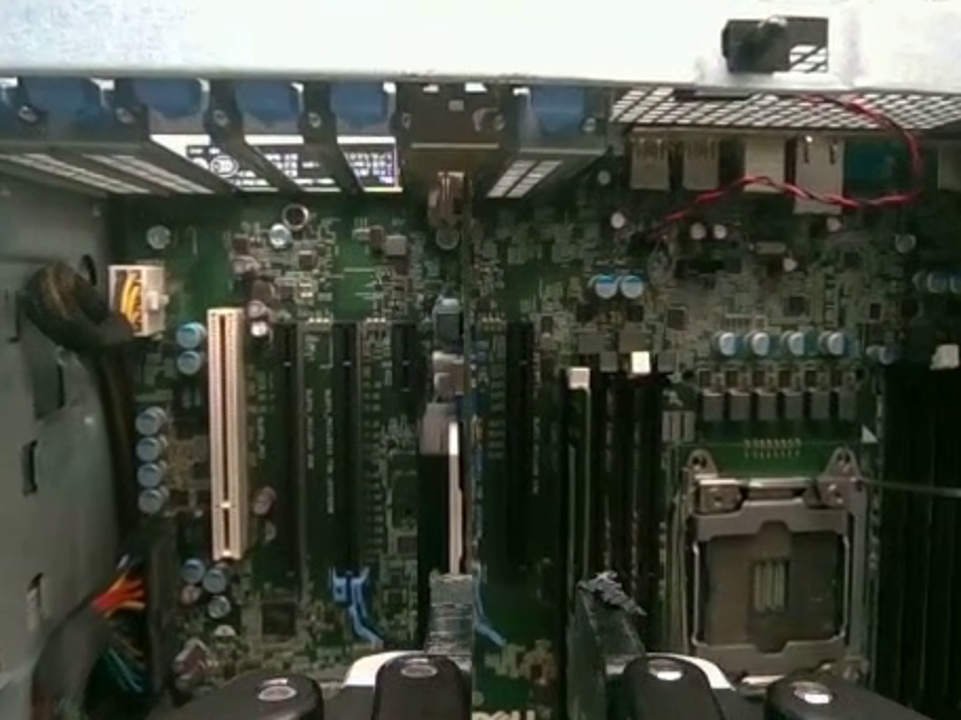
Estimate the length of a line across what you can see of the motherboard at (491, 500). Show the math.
True span: about 26.3 cm
Edges: (159, 526), (874, 472)
Apparent span = sqrt((874 - 159)^2 + (526 - 472)^2) = 717 px
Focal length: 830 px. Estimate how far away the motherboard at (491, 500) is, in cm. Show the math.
Distance from the camera = focal length * true span / apparent span = 830 * 26.3 / 717 = 30.4 cm
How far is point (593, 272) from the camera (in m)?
0.30
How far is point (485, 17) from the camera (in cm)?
14.3
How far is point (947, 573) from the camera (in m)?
0.32
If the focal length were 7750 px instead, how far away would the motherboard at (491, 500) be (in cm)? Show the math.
Distance from the camera = focal length * true span / apparent span = 7750 * 26.3 / 717 = 284.3 cm
